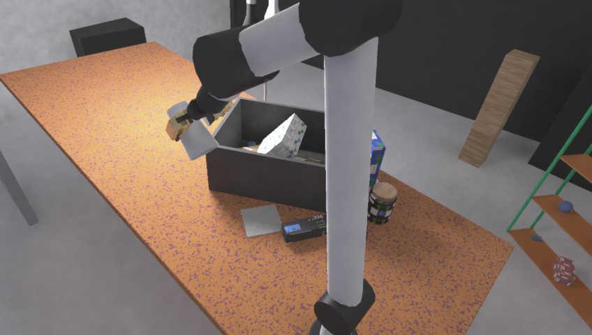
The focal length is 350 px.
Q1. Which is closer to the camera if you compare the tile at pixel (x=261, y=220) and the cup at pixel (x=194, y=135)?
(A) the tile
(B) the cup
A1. (B)

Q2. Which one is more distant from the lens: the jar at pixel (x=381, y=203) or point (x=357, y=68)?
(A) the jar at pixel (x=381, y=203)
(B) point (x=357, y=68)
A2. (A)

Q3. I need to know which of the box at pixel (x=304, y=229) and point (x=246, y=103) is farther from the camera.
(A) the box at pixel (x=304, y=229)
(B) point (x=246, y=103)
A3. (B)

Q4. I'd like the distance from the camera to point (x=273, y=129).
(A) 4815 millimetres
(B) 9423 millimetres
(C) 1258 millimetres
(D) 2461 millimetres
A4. (C)

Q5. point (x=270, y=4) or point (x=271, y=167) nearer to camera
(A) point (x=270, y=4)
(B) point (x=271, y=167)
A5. (B)

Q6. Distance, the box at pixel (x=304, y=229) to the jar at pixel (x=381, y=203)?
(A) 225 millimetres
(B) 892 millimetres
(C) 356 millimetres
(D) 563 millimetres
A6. (A)

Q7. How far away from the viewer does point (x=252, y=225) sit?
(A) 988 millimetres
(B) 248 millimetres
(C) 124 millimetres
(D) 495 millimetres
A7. (A)

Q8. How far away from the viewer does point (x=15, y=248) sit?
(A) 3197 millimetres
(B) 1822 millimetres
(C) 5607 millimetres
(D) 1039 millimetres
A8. (B)

